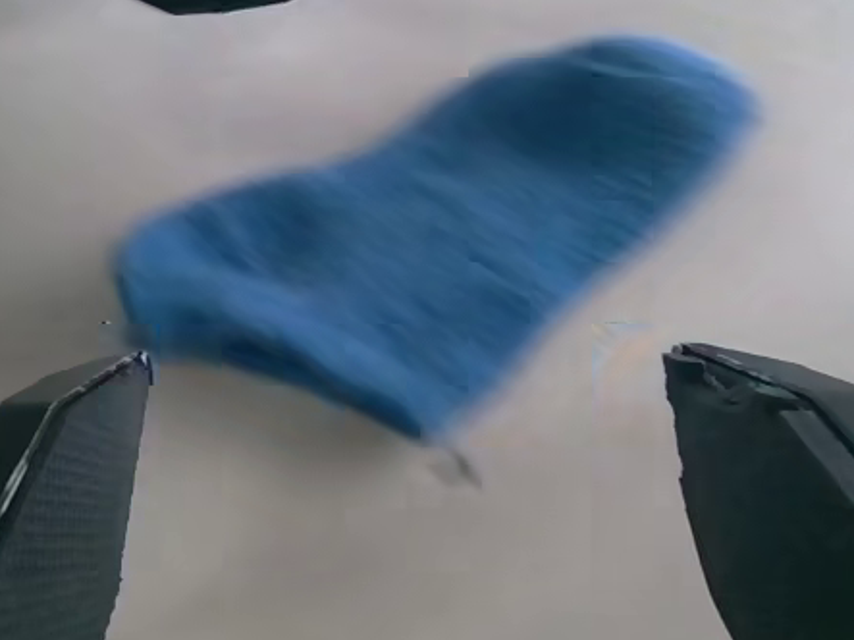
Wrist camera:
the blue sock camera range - 7.5 inches
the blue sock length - 6.1 inches
